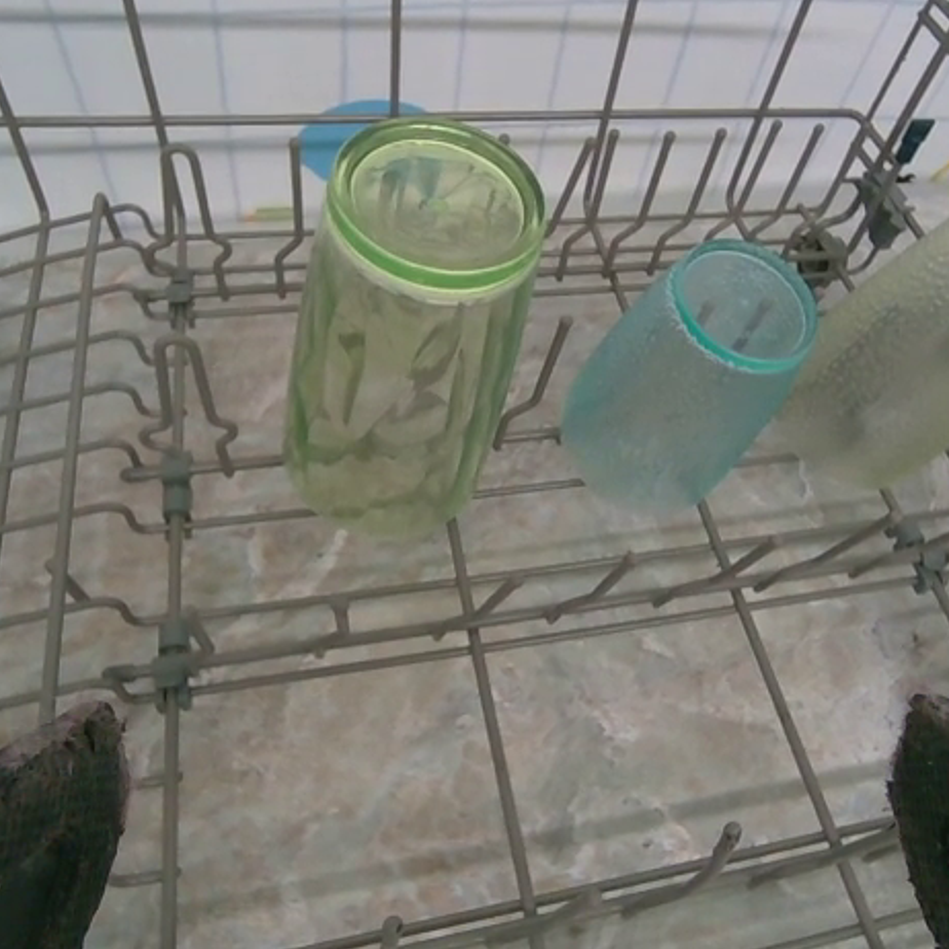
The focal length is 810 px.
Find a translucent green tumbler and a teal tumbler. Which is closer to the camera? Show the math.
Translucent green tumbler: pixel (432, 222), depth ≈ 21.8 cm
Teal tumbler: pixel (682, 383), depth ≈ 27.5 cm
Comparison: 21.8 < 27.5
Closer: translucent green tumbler
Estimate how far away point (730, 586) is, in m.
0.323
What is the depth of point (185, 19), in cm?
40.8
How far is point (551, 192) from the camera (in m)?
0.547
